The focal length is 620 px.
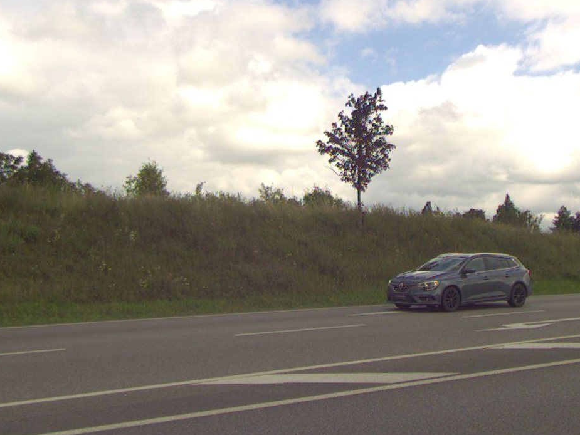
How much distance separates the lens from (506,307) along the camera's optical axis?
15.2 m

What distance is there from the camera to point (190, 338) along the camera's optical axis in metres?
9.67

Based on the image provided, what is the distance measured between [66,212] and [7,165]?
656cm

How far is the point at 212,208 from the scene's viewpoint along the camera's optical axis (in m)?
23.5

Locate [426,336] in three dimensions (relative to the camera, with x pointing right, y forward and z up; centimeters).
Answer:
(218, 990, -184)

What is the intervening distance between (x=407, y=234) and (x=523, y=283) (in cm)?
1010

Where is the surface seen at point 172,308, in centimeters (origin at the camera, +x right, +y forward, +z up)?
(-310, 1608, -229)

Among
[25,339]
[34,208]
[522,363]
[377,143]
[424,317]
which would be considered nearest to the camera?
[522,363]

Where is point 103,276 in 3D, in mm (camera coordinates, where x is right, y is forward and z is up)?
(-5438, 17666, -1648)

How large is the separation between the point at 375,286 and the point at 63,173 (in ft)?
44.2

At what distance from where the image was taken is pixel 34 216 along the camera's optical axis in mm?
19113

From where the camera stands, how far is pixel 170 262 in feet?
63.7

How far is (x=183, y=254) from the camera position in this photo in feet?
65.8

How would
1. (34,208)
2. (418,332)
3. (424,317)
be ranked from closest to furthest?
1. (418,332)
2. (424,317)
3. (34,208)

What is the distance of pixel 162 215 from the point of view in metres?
21.2

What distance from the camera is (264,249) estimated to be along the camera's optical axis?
861 inches

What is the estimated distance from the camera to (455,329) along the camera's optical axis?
10822 mm

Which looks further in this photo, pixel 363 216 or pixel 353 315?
pixel 363 216

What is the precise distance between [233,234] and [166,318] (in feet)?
29.3

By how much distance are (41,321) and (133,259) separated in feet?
21.9

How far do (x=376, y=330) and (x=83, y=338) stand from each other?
4.99m

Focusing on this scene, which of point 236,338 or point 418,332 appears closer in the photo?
point 236,338

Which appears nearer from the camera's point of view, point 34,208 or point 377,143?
point 34,208
